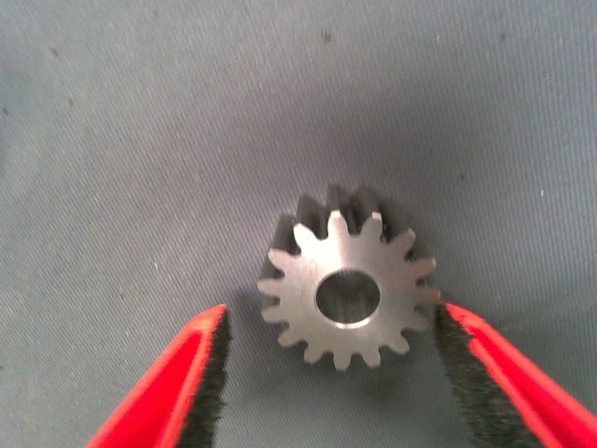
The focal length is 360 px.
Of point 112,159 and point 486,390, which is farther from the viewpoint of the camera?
point 112,159

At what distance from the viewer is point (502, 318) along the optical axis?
0.11 m

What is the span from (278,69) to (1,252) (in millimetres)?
102

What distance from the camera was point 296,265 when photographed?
0.262 feet

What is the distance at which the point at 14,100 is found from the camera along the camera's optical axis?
9.5 centimetres

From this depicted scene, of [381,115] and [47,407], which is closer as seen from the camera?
[381,115]

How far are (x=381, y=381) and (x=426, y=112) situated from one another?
85 mm

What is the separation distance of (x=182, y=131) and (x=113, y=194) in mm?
28

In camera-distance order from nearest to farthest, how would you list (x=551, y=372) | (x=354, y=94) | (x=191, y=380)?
1. (x=191, y=380)
2. (x=354, y=94)
3. (x=551, y=372)

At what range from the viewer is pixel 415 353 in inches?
4.52

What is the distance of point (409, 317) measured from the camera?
0.273ft

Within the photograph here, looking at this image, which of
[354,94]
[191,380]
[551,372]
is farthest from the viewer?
[551,372]

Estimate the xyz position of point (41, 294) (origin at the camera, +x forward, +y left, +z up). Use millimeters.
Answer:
(116, 84, -21)

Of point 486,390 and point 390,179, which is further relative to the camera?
point 390,179

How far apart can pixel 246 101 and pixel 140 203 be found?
0.04 meters

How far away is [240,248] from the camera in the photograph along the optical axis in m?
0.11

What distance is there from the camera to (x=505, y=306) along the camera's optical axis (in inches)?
4.22

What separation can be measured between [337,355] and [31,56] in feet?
0.35

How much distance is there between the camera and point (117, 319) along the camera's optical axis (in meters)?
0.12

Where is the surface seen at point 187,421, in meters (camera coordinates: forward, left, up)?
(0.063, 0.020, -0.034)

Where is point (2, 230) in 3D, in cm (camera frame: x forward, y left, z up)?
(10.8, 9.1, 0.0)

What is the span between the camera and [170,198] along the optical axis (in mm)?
102

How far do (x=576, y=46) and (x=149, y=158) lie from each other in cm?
11.0
